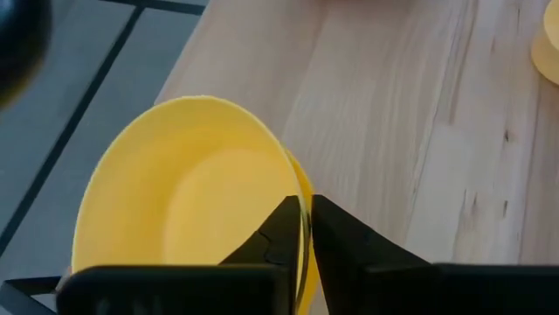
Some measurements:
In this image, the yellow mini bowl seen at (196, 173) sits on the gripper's left.
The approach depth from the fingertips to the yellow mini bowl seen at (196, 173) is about 0.04 m.
